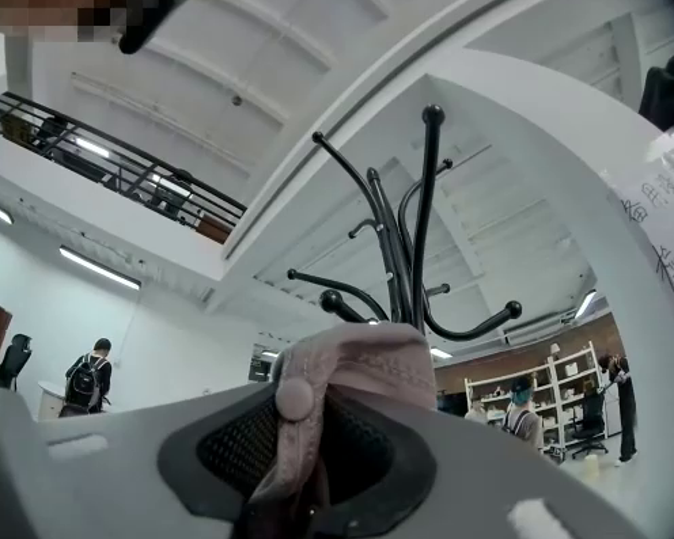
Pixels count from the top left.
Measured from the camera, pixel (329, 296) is 0.2 m away.
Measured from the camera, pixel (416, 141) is 0.9 m away.
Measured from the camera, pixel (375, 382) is 0.1 m away.
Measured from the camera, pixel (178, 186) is 2.2 m away.
